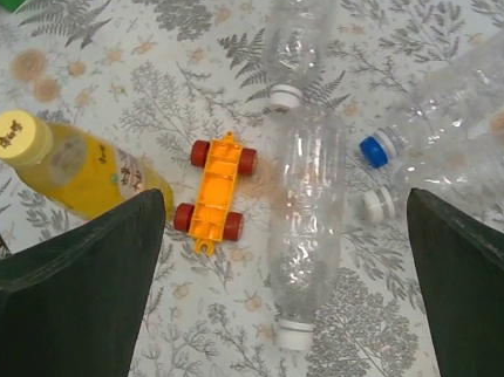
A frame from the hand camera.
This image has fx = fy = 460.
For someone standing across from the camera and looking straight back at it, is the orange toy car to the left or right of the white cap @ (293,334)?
right
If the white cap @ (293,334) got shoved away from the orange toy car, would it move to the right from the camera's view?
yes
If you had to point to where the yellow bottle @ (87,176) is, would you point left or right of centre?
left
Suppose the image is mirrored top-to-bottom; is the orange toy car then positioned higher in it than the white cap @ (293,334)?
no
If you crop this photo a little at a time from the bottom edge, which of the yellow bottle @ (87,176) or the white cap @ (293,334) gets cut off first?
the white cap
